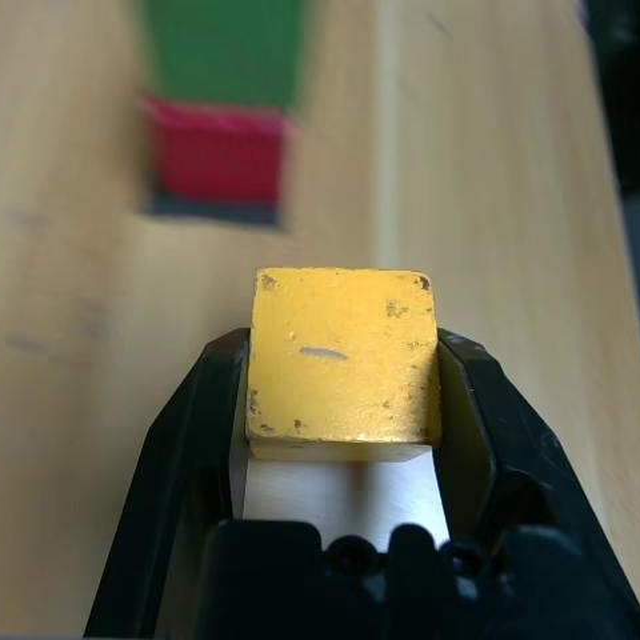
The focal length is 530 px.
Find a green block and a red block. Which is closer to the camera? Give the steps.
Green block: pixel (222, 52), depth: about 12.8 cm
Red block: pixel (216, 154), depth: about 15.9 cm
Depths: 12.8 < 15.9
Closer to the camera: green block
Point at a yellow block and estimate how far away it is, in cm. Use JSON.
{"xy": [344, 386], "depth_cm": 10.7}
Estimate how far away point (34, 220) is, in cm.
16.8
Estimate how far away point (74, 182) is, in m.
0.175
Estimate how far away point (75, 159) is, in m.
0.178
